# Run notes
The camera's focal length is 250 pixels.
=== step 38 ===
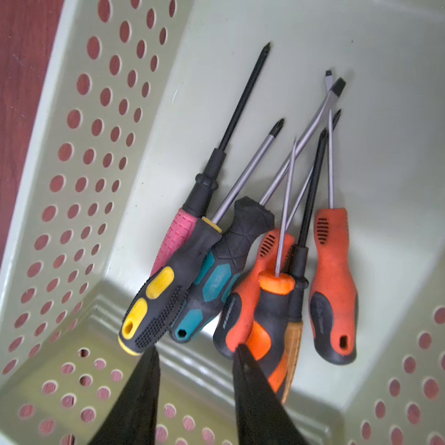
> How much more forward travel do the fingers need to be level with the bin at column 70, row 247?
64 mm
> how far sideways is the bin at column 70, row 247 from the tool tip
Left by 79 mm
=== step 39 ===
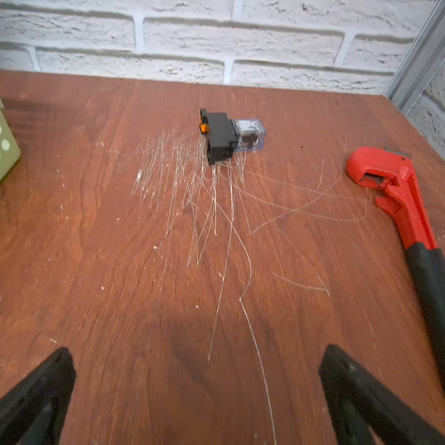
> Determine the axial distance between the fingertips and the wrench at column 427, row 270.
86 mm
